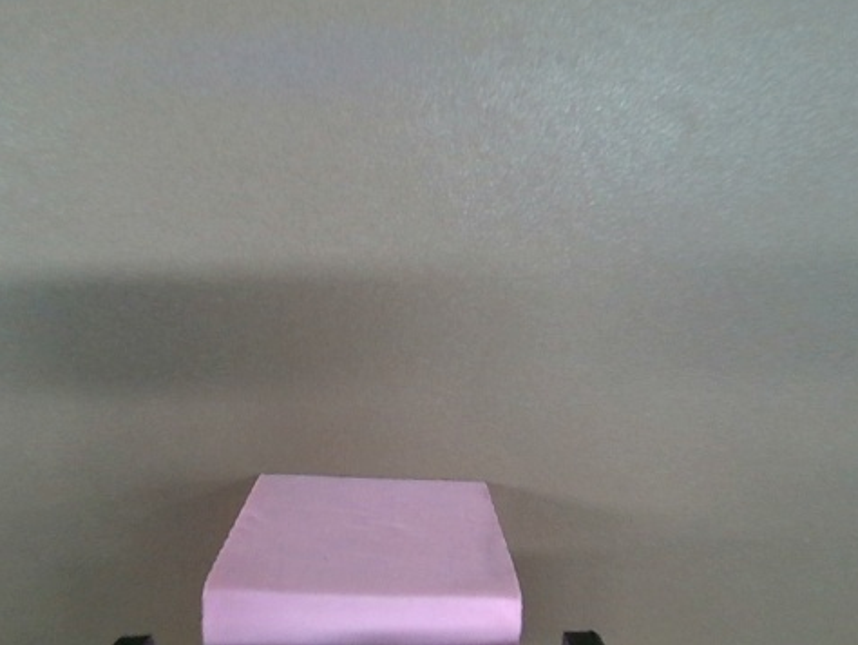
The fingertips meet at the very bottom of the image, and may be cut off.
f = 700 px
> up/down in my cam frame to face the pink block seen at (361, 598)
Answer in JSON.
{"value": "up"}
